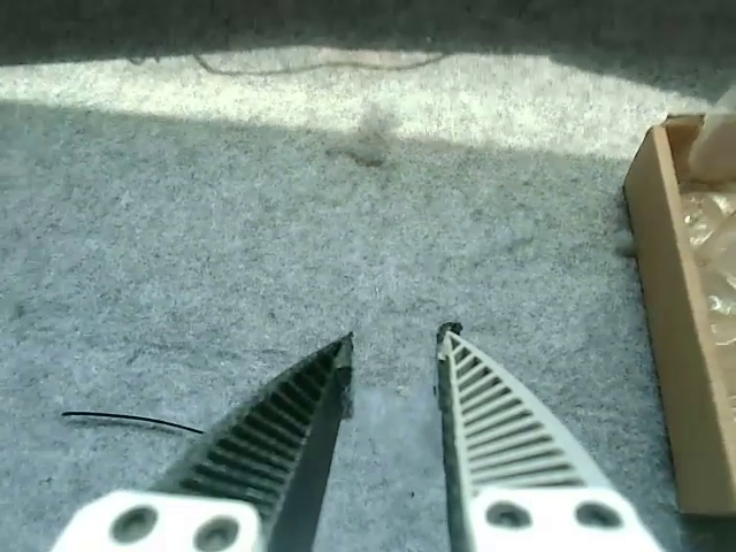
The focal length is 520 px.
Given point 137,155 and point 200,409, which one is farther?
point 137,155

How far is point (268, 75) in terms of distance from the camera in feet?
1.01

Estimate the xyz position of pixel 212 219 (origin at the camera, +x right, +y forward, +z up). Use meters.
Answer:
(-0.081, 0.272, 0.030)

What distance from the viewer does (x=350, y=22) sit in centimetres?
32.0

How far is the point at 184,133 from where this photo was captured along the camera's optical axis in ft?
0.97

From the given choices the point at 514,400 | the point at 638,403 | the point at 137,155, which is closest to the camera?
the point at 514,400

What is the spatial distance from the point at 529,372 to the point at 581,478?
14.6 centimetres

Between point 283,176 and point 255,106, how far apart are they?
2.10 inches

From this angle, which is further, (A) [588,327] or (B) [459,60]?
(B) [459,60]

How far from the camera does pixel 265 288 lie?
253 mm

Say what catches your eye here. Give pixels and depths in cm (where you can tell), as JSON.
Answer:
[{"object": "box", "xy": [669, 312], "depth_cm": 20.6}, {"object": "thin black cable", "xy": [128, 416]}]

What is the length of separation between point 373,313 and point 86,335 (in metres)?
0.14

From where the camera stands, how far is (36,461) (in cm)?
22.8

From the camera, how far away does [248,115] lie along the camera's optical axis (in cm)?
29.8

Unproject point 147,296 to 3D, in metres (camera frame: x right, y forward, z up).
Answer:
(-0.108, 0.257, -0.010)

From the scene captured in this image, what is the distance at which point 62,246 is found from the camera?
0.27m

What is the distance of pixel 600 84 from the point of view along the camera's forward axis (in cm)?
28.3

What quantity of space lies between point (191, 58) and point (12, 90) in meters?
0.12
